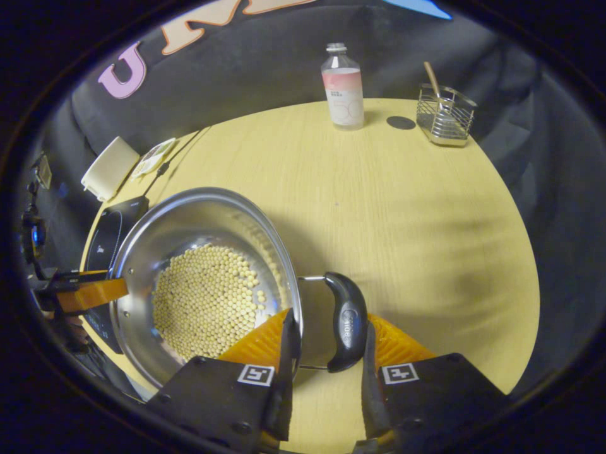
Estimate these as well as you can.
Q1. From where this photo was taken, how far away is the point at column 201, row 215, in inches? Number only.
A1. 8.1

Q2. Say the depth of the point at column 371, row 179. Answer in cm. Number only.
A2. 24.8

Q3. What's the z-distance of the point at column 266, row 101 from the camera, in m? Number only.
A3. 0.408

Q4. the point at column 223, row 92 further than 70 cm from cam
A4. no

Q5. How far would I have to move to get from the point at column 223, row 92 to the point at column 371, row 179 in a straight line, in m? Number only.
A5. 0.448

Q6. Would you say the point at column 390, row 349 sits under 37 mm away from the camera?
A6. no

